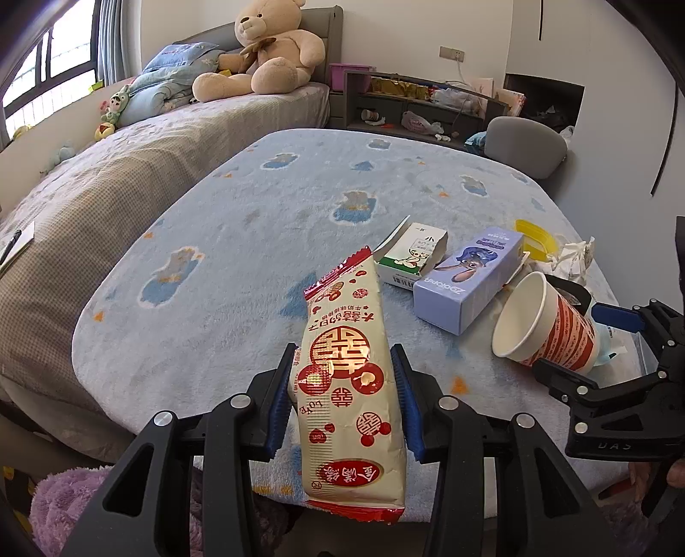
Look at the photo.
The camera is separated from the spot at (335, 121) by 1.32 m.
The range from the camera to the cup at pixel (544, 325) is 0.13 m.
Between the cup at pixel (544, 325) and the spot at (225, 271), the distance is 0.26 m.
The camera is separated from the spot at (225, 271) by 0.23 m.
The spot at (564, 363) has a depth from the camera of 0.13 m.
